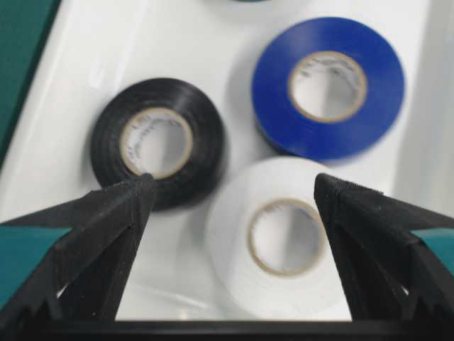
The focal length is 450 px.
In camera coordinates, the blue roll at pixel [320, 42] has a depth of 8.8 in.
